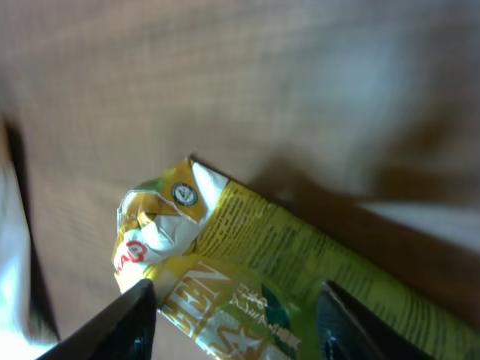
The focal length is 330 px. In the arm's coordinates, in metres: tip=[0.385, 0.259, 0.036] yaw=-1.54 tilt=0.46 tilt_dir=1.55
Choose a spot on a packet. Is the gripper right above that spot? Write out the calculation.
Packet: at (239, 263)
Spot straight below the gripper: (242, 285)
Offset right in the image ≈ -0.005 m
Offset up in the image ≈ 0.001 m
Image right, in the arm's axes = (cos(yaw), sin(yaw)) = (cos(-1.54), sin(-1.54)) = (0.031, -1.000)
Image up, in the arm's axes = (-sin(yaw), cos(yaw)) = (1.000, 0.031)
Move = offset right * image right + offset up * image up = -0.005 * (0.031, -1.000) + 0.001 * (1.000, 0.031) = (0.001, 0.005) m
New position = tip + move = (0.385, 0.259) + (0.001, 0.005) = (0.386, 0.264) m
Length of the move = sqrt(0.001^2 + 0.005^2) = 0.005 m
Lined up (within 0.02 m)? 0.005 < 0.02, so yes
